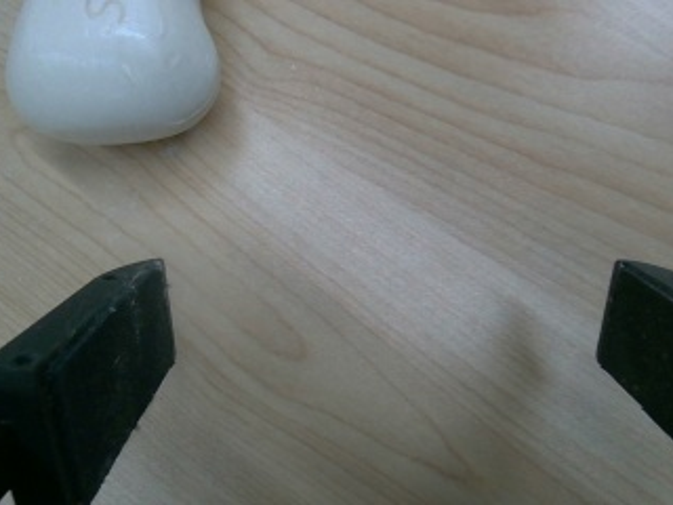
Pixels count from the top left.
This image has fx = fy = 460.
farther item, pixel (x=102, y=295) vs pixel (x=112, y=257)	pixel (x=112, y=257)
Euclidean distance pixel (x=99, y=131) to pixel (x=417, y=472) (centimeters)	11
pixel (x=167, y=188) z-depth (centimeters)	13
pixel (x=482, y=76) depth (centimeters)	14
pixel (x=165, y=106) distance from lens (centimeters)	11
pixel (x=417, y=472) depth (from camera) (centimeters)	11
estimated depth of pixel (x=99, y=131) (centimeters)	11
